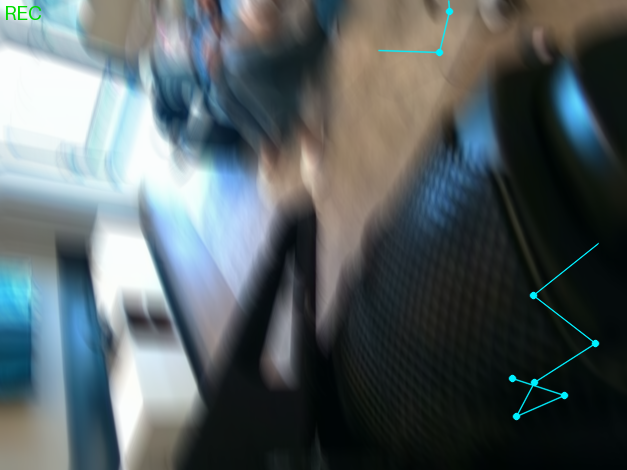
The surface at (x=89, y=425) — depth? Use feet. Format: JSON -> {"value_ft": 9.0}
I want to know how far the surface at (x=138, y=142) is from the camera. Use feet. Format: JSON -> {"value_ft": 15.5}
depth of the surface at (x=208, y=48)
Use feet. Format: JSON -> {"value_ft": 7.2}
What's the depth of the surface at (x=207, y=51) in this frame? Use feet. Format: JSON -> {"value_ft": 7.2}
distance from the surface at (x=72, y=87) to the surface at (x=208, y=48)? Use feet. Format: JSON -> {"value_ft": 8.8}
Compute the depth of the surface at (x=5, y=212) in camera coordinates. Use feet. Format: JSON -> {"value_ft": 13.1}
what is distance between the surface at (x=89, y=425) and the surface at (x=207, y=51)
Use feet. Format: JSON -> {"value_ft": 6.7}
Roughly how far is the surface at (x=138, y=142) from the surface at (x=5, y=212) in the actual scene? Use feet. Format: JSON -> {"value_ft": 4.2}
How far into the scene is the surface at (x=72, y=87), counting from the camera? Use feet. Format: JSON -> {"value_ft": 14.2}
